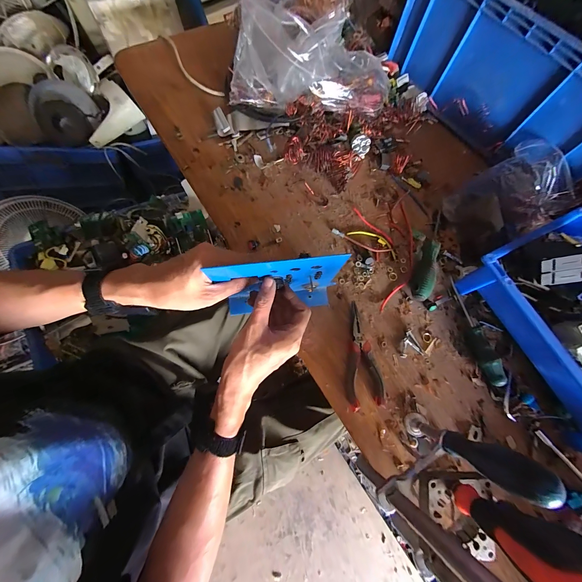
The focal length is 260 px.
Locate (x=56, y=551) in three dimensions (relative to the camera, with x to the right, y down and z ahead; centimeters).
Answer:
(-19.6, 21.8, 21.5)

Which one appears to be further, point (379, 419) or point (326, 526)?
point (326, 526)

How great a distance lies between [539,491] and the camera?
7.34 inches

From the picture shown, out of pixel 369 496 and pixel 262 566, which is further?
pixel 369 496

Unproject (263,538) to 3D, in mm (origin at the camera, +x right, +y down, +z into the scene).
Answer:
(-91, 822, 855)

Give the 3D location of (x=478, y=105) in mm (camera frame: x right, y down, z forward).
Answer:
(358, -354, 490)

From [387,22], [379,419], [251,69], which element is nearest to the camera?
[379,419]

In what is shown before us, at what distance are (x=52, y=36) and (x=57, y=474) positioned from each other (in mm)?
1305

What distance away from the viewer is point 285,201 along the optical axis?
18.66 inches

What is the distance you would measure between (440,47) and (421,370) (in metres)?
0.620

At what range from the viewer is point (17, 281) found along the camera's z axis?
29.5 centimetres

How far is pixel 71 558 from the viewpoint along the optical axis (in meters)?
0.224

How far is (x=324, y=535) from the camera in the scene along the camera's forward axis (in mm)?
871

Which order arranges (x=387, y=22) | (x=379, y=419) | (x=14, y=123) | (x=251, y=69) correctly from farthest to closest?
(x=14, y=123), (x=387, y=22), (x=251, y=69), (x=379, y=419)

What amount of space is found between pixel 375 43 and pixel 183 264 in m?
0.727

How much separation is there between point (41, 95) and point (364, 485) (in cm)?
174.4

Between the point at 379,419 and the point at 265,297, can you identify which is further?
the point at 379,419

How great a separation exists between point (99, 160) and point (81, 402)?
3.052ft

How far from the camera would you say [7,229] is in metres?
0.963

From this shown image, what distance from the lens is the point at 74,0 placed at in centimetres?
88.9

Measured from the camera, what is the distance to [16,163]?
827 millimetres

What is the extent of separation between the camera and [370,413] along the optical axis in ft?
1.203

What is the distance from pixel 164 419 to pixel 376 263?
0.443 metres
